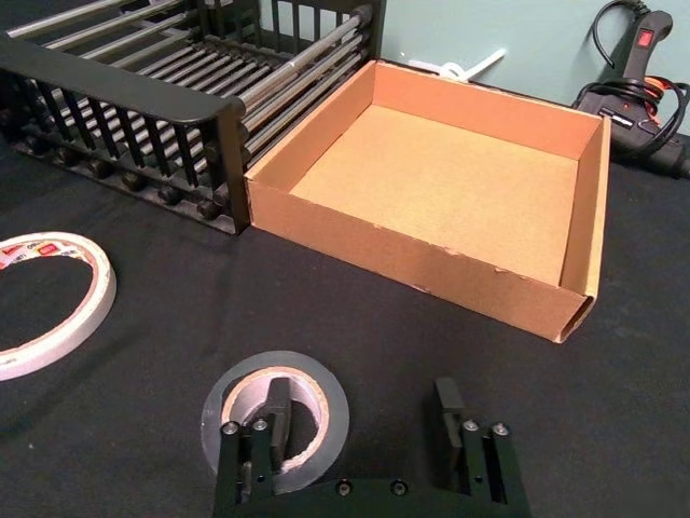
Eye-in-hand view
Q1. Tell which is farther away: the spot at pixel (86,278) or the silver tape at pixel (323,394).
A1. The spot at pixel (86,278) is more distant.

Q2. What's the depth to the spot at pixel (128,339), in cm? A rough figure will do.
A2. I'd say 22 centimeters.

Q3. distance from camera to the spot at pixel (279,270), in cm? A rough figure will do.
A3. Maybe 25 centimeters.

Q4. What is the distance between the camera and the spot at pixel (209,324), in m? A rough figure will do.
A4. 0.23 meters.

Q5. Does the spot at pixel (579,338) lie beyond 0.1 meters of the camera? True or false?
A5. true

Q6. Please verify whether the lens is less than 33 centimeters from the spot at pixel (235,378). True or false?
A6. true

